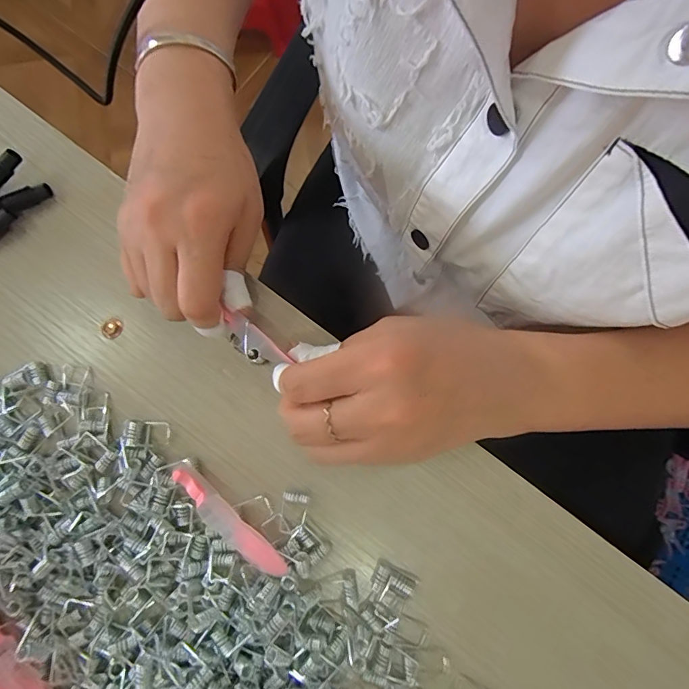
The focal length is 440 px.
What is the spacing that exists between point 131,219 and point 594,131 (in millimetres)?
208

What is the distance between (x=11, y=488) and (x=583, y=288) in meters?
0.310

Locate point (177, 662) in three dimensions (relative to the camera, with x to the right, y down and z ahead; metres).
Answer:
(-0.082, 0.157, 0.217)

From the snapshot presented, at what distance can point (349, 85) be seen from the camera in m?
0.230

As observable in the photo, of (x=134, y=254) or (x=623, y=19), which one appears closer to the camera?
(x=623, y=19)

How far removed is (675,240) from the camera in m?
0.177

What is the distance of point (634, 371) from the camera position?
0.226 meters

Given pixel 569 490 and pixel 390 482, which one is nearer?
pixel 390 482

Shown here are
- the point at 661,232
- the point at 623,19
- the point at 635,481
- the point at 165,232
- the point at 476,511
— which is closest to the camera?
the point at 623,19

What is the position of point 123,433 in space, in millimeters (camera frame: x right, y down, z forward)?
(-124, 50, 247)

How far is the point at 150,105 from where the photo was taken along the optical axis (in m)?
0.231

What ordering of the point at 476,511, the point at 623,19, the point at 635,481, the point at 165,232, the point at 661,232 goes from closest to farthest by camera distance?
the point at 623,19, the point at 661,232, the point at 165,232, the point at 476,511, the point at 635,481

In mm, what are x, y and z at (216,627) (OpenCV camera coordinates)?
(-65, 144, 224)

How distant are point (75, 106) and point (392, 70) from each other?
50.29 inches

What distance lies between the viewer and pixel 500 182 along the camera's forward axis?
0.712ft

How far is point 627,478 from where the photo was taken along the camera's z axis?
31.1 cm

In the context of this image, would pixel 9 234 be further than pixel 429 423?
Yes

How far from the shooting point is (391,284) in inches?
15.61

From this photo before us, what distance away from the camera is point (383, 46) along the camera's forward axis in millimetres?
209

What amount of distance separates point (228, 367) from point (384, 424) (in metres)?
0.109

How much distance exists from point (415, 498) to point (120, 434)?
0.171 m

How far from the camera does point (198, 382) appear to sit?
10.08 inches

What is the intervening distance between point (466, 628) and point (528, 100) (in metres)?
0.264
